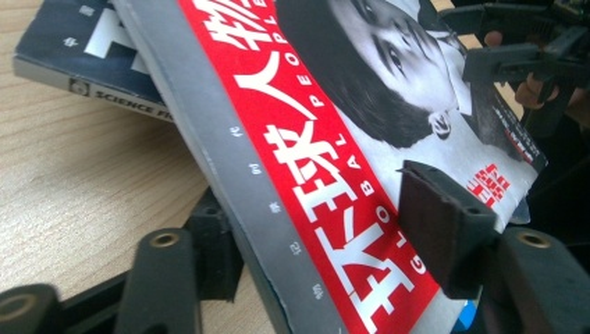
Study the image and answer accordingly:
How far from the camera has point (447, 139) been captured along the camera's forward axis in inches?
6.69

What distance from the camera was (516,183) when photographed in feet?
0.63

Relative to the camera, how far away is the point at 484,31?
0.877 feet

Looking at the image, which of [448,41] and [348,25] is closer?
[348,25]

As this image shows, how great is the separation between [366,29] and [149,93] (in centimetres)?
13.1

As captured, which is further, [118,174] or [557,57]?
[557,57]

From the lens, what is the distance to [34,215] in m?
0.11

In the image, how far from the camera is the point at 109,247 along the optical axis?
4.57 inches

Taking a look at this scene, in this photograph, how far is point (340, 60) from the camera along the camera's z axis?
0.14 m

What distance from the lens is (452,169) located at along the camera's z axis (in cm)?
16.0

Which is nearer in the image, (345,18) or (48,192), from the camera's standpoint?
(48,192)

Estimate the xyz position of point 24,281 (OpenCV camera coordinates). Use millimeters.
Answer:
(-91, 38, 100)

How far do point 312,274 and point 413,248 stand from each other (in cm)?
3.6

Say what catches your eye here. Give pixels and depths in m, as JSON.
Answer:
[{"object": "magazine", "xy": [312, 139], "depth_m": 0.093}]

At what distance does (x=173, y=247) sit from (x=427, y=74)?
0.601 ft

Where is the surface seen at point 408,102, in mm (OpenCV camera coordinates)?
(61, -35, 164)

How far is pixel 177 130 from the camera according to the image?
14.9cm
